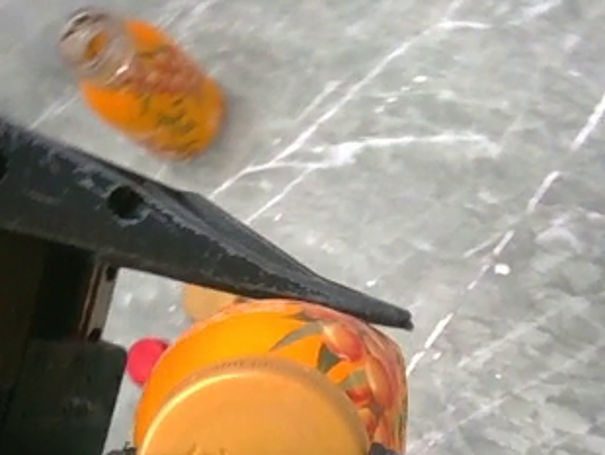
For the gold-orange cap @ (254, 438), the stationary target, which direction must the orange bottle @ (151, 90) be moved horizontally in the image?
Right.

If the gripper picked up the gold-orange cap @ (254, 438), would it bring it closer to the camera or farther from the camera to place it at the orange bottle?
Farther.

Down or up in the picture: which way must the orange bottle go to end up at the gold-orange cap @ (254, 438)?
Down.

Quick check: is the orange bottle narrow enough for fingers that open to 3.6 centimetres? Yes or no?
No.

